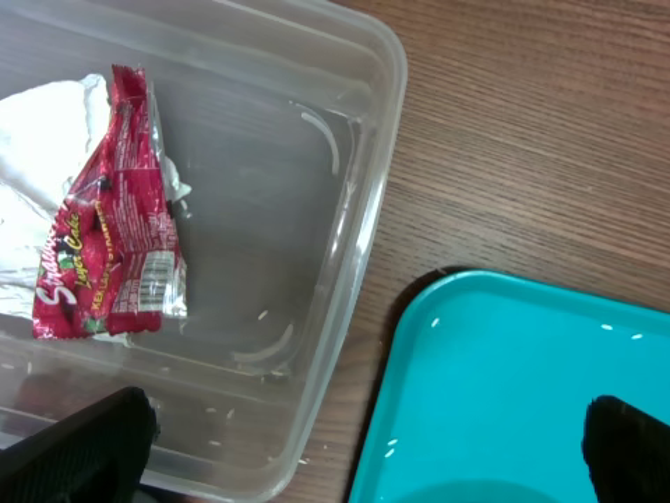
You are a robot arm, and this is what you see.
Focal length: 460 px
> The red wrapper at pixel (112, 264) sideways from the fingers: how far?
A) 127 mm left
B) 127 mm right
A
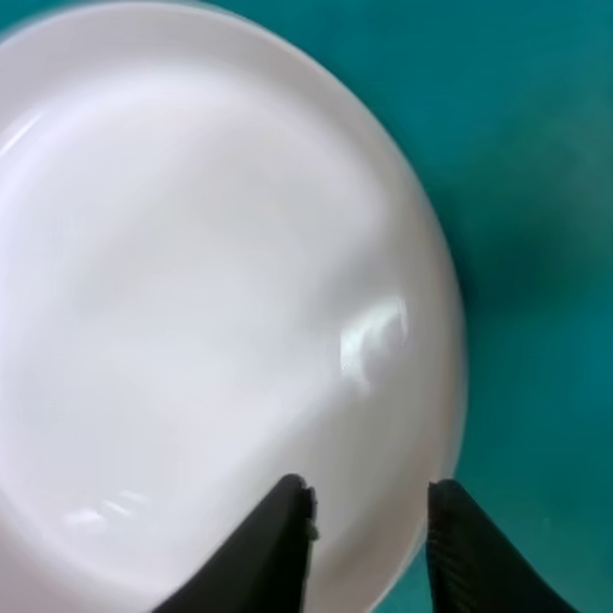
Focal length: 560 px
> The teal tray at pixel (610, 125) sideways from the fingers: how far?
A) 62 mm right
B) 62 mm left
A
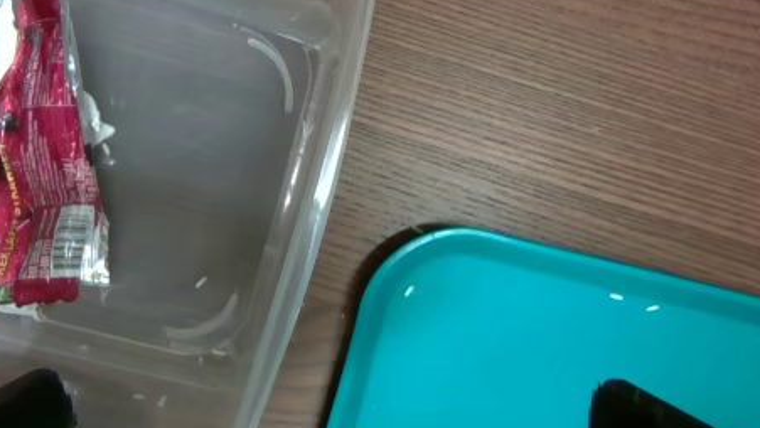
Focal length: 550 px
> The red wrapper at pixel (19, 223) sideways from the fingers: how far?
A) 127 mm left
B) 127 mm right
A
